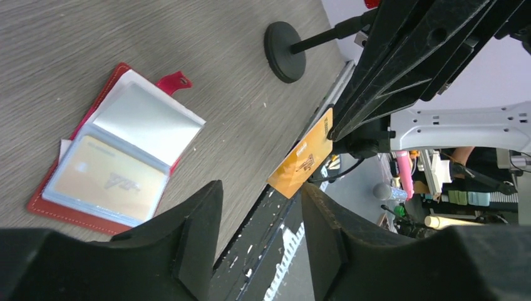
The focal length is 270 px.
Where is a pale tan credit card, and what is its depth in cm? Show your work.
Pixel: (106, 179)
Edges: (68, 161), (154, 204)
Size in the image = sqrt((154 - 68)^2 + (204 - 161)^2) = 96 px
Actual size: about 8.7 cm
Distance from the camera = focal length * actual size / size in the image = 270 * 8.7 / 96 = 24.5 cm
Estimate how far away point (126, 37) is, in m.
0.29
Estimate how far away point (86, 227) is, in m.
0.24
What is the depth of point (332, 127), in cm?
17.4
